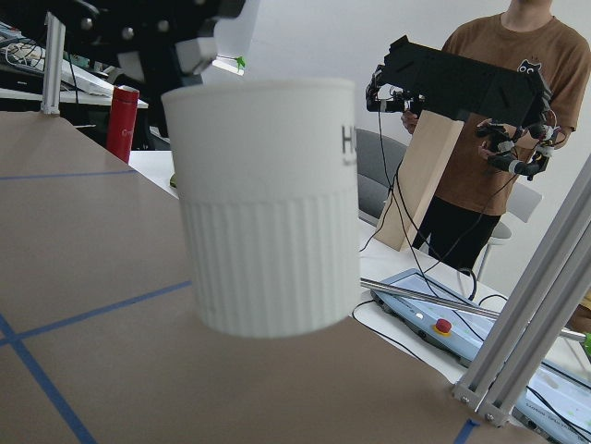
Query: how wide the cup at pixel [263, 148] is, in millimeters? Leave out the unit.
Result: 75
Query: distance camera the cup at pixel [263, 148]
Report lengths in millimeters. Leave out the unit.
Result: 157
